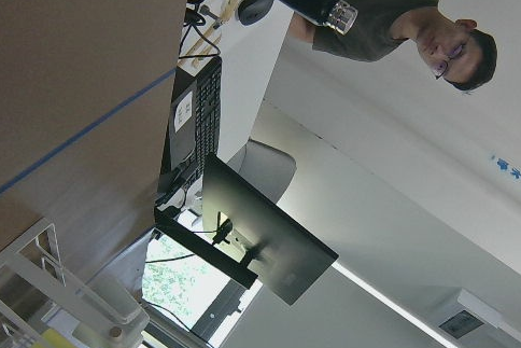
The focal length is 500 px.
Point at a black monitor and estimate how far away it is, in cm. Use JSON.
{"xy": [250, 226], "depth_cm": 107.5}
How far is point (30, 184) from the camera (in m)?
0.556
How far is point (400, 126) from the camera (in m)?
2.485
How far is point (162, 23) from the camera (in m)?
0.591
